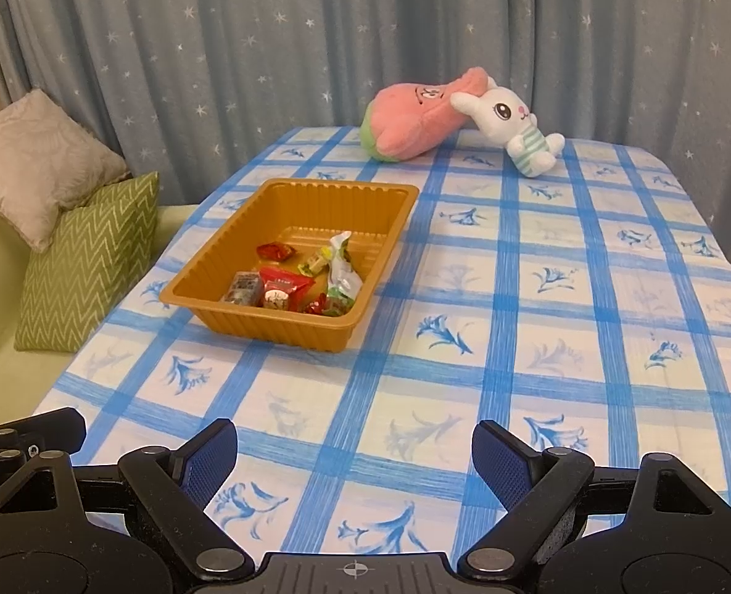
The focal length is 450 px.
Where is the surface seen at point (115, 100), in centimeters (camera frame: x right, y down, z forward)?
(-70.6, -56.9, 108.8)

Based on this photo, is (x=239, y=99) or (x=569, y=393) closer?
(x=569, y=393)

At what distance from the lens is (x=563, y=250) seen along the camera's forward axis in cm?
55.0

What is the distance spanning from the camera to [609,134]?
0.87 m

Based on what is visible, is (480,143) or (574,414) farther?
(480,143)

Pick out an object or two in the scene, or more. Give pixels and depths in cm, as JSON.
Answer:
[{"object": "white rabbit plush", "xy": [511, 127], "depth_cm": 66.3}, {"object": "pink plush", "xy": [418, 118], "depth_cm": 71.4}, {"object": "star-print curtain", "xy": [418, 1], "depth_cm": 85.2}, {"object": "blue-checked tablecloth", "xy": [541, 322], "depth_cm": 45.7}, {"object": "orange plastic tray", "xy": [245, 235], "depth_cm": 56.3}]

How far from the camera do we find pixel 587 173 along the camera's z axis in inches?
28.58

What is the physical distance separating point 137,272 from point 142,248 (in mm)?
63

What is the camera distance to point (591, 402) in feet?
1.22

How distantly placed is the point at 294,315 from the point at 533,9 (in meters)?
0.78

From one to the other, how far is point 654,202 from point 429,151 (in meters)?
0.41

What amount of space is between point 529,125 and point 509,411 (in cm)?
50.3

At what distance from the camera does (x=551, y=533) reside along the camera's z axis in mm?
61

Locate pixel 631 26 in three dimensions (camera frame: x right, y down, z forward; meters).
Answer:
(0.552, -0.565, 0.715)

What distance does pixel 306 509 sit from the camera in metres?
0.32

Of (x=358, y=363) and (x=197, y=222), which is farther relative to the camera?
(x=197, y=222)

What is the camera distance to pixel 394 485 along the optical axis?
1.092 feet

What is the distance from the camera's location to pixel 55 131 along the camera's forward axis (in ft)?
3.42
